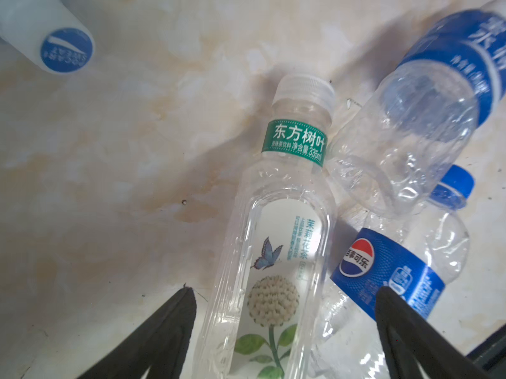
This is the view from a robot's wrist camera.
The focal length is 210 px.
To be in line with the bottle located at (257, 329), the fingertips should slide 1.1cm left.
